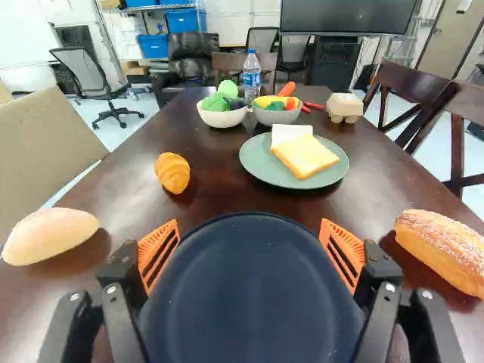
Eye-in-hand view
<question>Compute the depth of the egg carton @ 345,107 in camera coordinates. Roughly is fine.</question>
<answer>59 cm.</answer>
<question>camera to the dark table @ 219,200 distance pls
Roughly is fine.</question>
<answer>35 cm.</answer>
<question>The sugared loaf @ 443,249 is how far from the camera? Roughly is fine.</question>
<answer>22 cm.</answer>
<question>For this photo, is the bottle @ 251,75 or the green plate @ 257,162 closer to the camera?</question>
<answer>The green plate.</answer>
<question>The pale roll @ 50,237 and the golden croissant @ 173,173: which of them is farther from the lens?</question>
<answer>The golden croissant.</answer>
